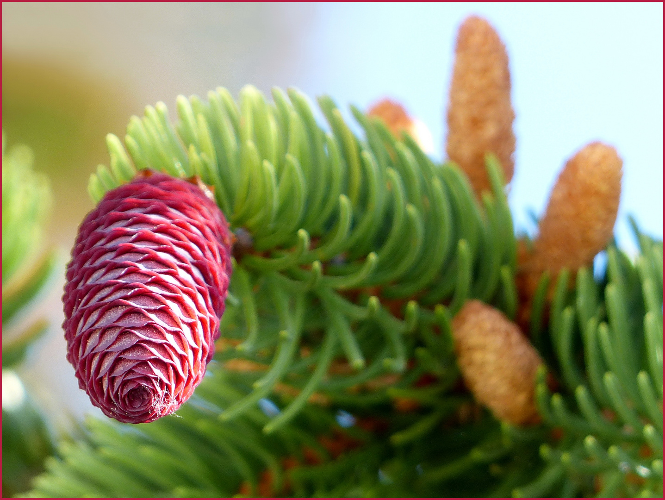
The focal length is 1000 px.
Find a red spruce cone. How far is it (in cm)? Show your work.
Pixel: (146, 295)
Edges: (124, 421), (166, 175)
Span in pixels = √((166 - 124)² + (421 - 175)²) = 250 px
Actual span ≈ 3.0 cm
Distance = focal length · actual span / span in pixels = 1000 · 3.0 / 250 = 12.0 cm
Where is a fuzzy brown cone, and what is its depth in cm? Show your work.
Pixel: (481, 103)
Edges: (478, 17), (479, 194)
Span in pixels = √((479 - 478)² + (194 - 17)²) = 177 px
Actual span ≈ 3.1 cm
Distance = focal length · actual span / span in pixels = 1000 · 3.1 / 177 = 17.5 cm
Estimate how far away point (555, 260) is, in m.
0.17
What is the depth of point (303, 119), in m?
0.16
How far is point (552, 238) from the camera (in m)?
0.17
